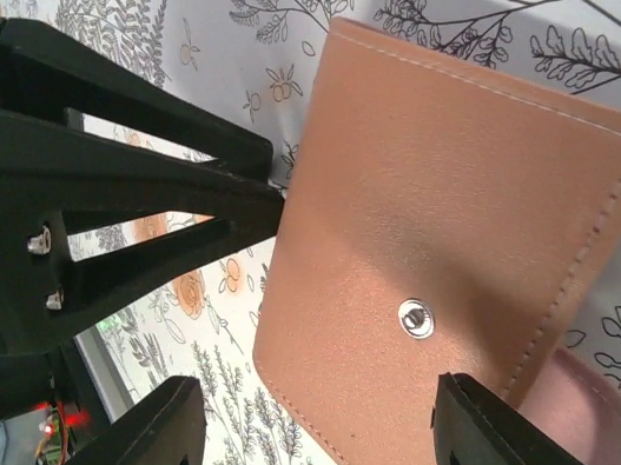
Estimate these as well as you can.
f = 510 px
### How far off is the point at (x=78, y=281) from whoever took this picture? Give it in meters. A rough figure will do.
0.14

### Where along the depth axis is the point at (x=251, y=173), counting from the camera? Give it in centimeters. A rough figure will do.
17

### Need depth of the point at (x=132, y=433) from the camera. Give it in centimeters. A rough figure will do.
7

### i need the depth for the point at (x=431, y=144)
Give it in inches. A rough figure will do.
4

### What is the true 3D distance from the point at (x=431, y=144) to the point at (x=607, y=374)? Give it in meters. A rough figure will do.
0.06

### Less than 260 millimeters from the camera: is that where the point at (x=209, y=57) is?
Yes

